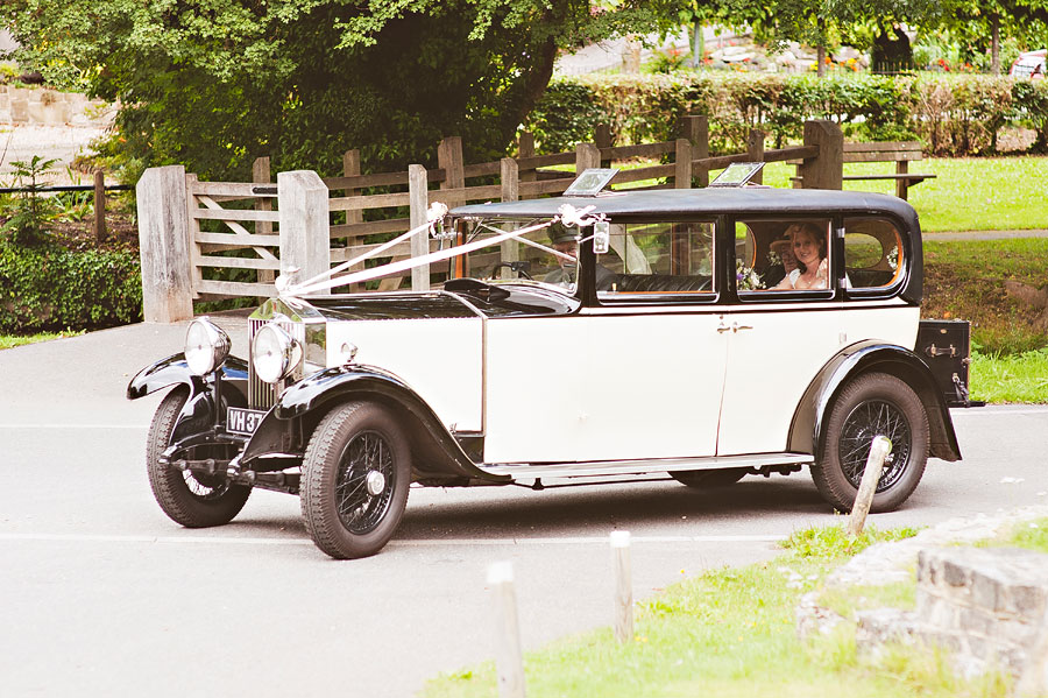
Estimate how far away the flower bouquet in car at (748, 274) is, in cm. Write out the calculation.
Edges: (738, 258), (738, 291)
Real span ≈ 18.8 cm
Span in pixels = 291 - 258 = 33 px
Focal length ≈ 2680 px
Distance = focal length · real span / span in pixels = 2680 · 18.8 / 33 = 1526.8 cm
